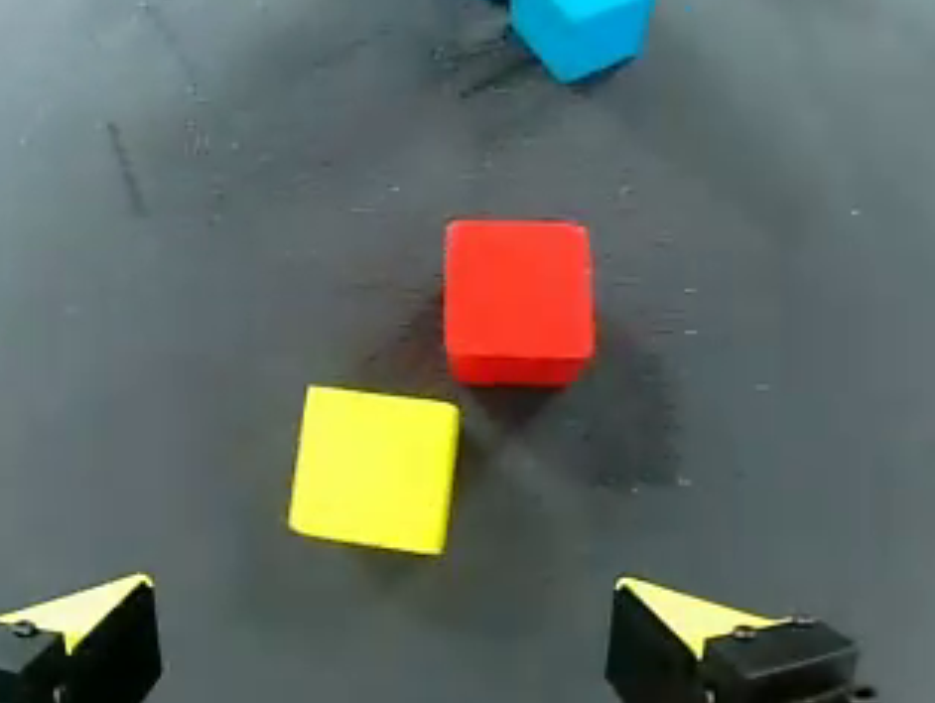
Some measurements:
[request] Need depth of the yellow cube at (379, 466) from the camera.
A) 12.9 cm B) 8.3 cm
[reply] A) 12.9 cm
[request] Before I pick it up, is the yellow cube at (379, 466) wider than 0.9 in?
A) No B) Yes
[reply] B) Yes
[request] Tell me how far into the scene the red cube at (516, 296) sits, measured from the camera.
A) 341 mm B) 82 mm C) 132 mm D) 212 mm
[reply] C) 132 mm
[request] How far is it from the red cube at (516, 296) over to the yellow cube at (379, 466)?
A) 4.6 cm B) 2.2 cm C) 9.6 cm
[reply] A) 4.6 cm
